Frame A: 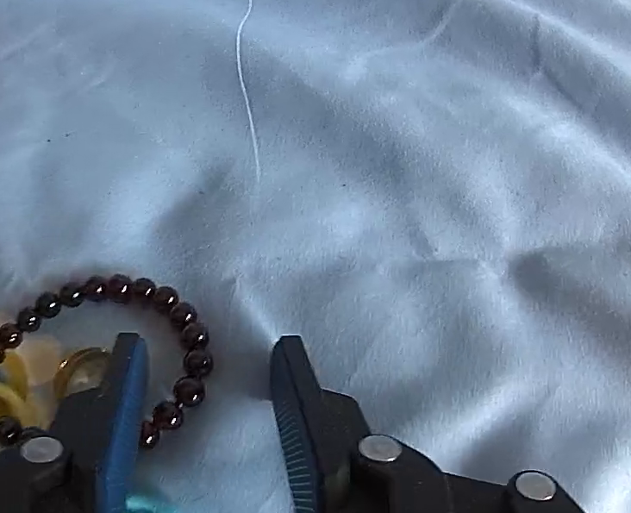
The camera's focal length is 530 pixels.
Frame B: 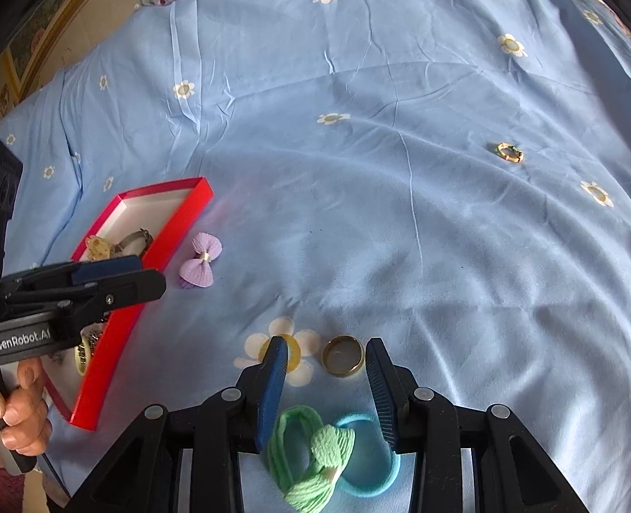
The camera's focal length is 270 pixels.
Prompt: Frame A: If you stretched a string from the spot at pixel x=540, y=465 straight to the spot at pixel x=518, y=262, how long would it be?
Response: approximately 55 mm

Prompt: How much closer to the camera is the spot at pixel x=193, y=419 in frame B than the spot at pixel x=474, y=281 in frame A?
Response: 72 mm

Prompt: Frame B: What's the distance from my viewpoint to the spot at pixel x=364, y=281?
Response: approximately 162 mm

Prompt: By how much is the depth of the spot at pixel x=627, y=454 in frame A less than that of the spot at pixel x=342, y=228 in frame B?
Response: 88 mm

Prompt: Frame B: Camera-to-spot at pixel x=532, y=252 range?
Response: approximately 129 mm

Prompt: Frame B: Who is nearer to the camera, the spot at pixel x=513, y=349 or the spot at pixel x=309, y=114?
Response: the spot at pixel x=513, y=349

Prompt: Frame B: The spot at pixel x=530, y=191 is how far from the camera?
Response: approximately 151 mm

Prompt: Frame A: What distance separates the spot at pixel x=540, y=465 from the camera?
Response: approximately 108 mm

